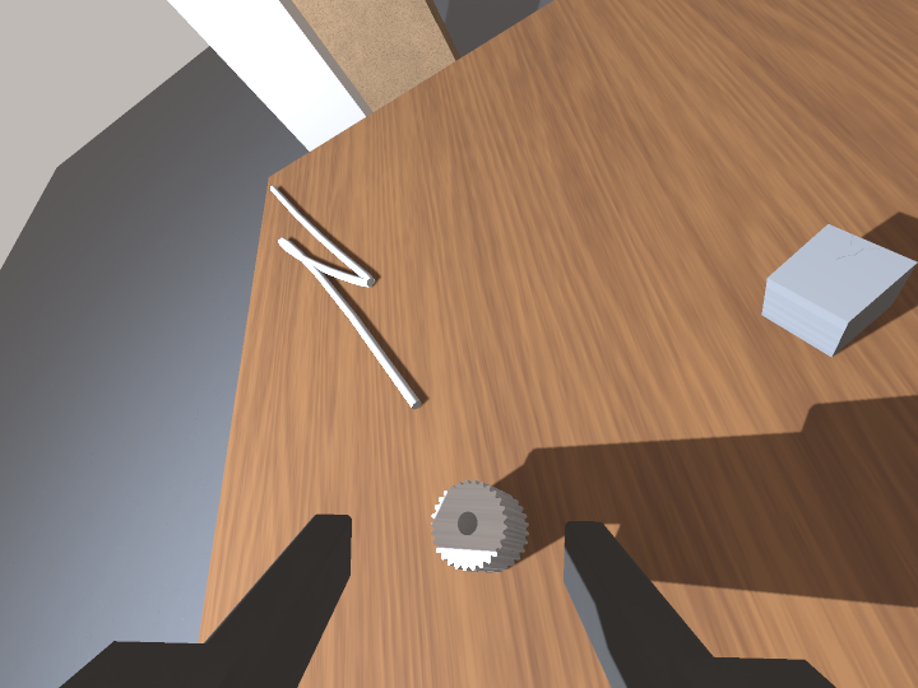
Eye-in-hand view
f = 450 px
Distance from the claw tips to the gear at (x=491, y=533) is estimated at 1.3 centimeters.
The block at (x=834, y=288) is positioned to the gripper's right.
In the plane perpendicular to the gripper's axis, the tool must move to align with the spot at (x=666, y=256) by 9.2 centimeters to the right and 10.9 centimeters up.
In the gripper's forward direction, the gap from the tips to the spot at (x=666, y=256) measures 4.5 centimeters.
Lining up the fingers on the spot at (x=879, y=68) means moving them 17.9 centimeters to the right and 18.7 centimeters up.
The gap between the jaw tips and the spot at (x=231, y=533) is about 16.0 centimeters.
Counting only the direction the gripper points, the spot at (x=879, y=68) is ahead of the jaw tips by 3.6 centimeters.
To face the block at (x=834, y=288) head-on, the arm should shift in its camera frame up.
